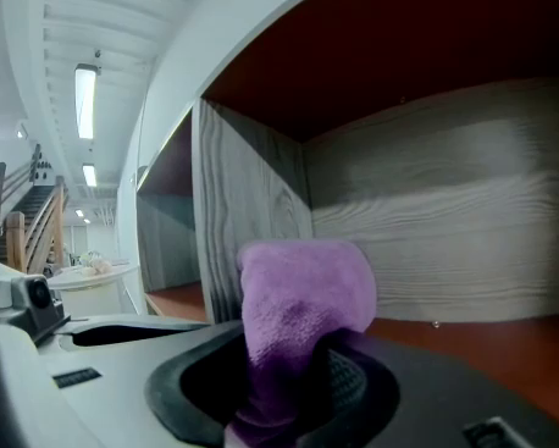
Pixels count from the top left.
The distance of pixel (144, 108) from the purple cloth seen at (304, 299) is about 185 cm.
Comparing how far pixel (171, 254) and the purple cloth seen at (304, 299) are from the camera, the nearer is the purple cloth seen at (304, 299).
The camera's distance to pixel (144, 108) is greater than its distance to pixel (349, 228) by 97 cm.
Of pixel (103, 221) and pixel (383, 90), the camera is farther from pixel (103, 221).
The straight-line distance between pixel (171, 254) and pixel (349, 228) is 37 cm.
